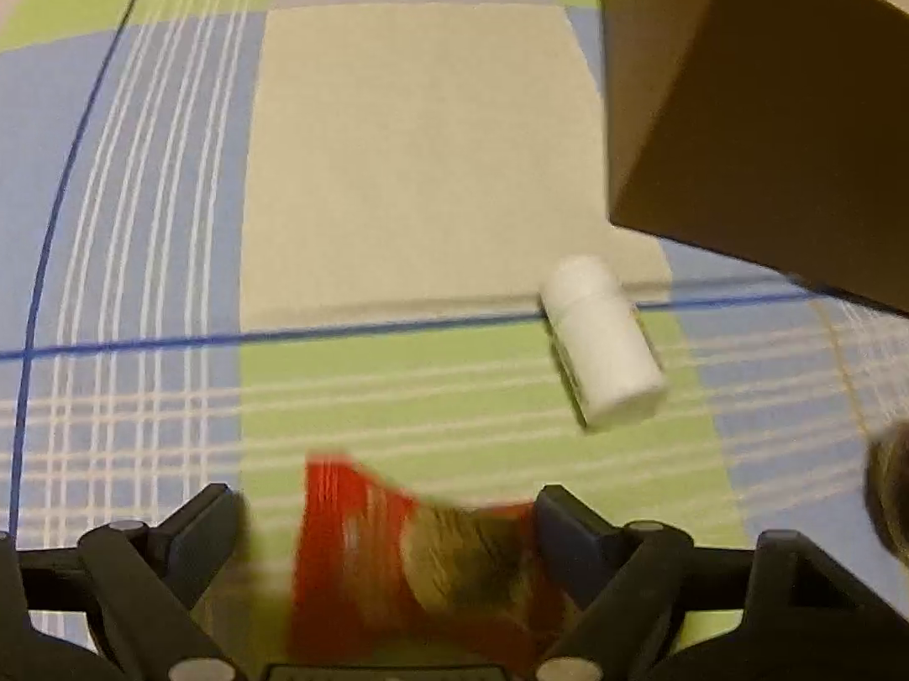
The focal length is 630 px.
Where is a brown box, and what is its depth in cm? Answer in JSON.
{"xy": [840, 99], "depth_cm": 13.2}
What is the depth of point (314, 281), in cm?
19.5
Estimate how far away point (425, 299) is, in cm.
19.4
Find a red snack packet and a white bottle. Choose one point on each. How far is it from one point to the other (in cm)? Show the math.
Red snack packet: pixel (387, 565), depth: about 14.7 cm
White bottle: pixel (616, 375), depth: about 16.4 cm
Difference across the image: about 7.7 cm
Depth difference = 16.4 - 14.7 = 1.7 cm
Total distance = sqrt(difference across the image^2 + depth difference^2) = sqrt(7.7^2 + 1.7^2) = 7.9 cm
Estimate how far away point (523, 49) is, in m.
0.253
